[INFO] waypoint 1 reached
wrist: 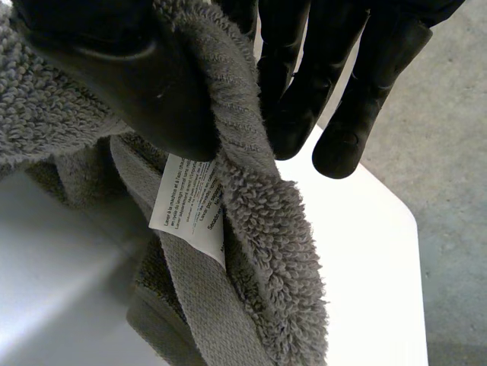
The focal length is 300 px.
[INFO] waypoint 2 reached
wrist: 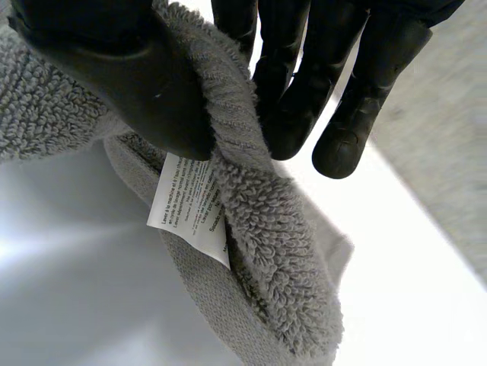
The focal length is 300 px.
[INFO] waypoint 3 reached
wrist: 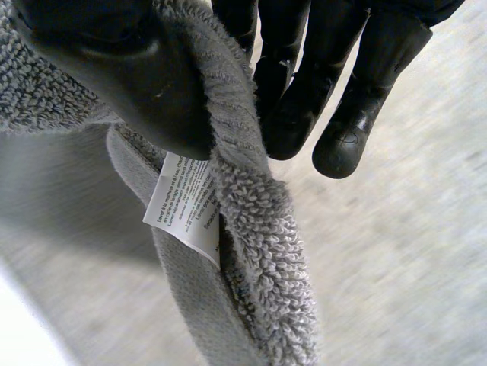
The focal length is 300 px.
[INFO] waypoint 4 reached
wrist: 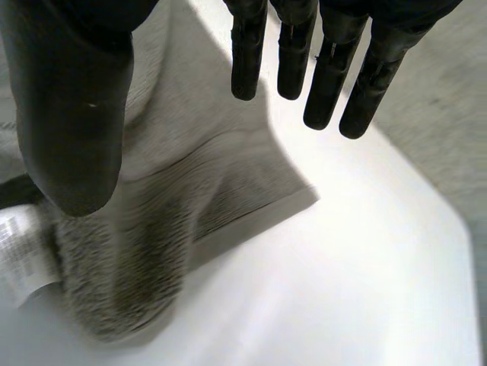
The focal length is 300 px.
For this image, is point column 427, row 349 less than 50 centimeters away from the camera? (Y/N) Y
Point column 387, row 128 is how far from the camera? ~61.1 centimeters
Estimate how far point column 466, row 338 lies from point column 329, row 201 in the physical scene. ~24.9 centimeters
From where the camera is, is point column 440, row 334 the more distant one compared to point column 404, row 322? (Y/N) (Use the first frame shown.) Y
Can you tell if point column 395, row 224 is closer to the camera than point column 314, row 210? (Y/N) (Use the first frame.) N
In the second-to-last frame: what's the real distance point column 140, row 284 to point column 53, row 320 ~17.9 centimeters
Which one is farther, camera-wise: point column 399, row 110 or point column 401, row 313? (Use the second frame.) point column 399, row 110
